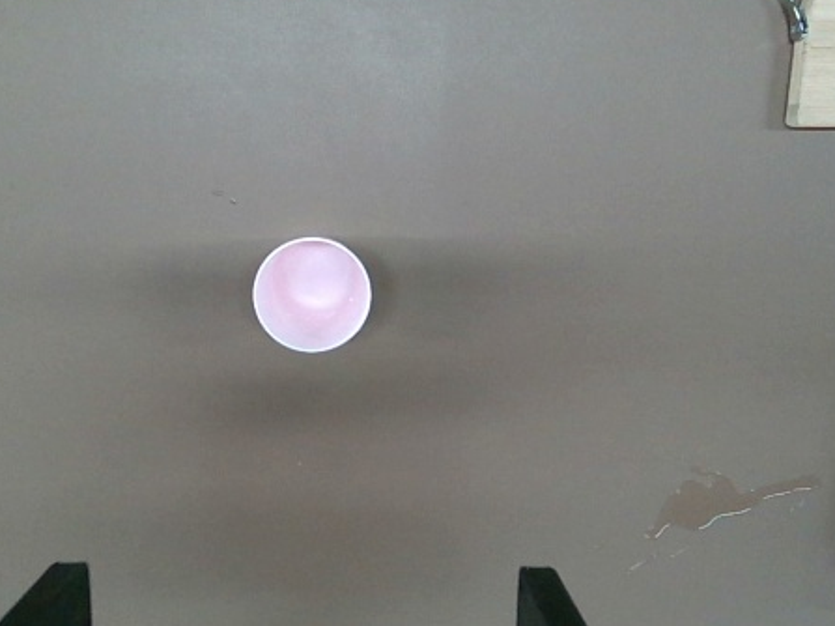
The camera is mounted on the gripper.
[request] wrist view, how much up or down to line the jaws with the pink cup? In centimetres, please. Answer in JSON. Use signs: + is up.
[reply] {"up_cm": 4.2}
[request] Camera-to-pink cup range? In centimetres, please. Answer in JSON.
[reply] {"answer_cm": 54.6}
